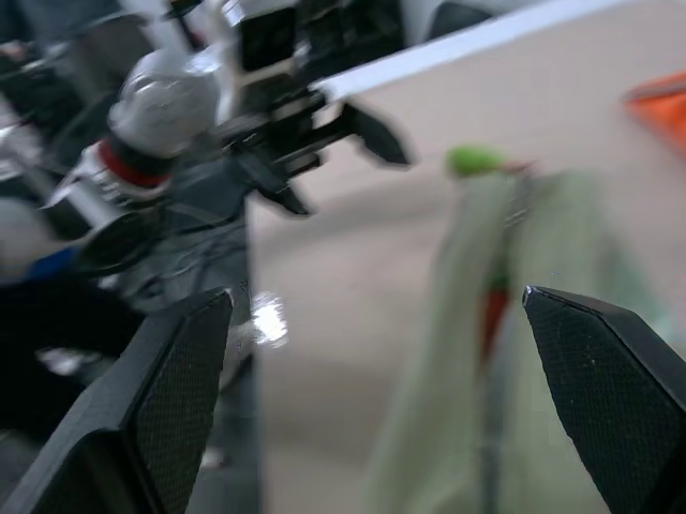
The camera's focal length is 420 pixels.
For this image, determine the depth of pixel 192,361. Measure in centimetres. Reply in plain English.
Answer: The z-distance from the camera to pixel 192,361 is 7.6 cm.
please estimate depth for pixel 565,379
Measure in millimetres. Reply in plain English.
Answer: In camera coordinates, pixel 565,379 has a depth of 85 mm.
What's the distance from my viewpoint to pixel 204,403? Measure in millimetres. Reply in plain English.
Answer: The range from the camera to pixel 204,403 is 81 mm.
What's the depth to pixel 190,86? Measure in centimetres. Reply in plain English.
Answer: From the viewpoint of this photo, pixel 190,86 is 31.6 cm away.
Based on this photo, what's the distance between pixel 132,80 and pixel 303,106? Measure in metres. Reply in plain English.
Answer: Going straight from pixel 132,80 to pixel 303,106 covers 0.133 m.
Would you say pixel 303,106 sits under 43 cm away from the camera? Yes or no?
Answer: Yes
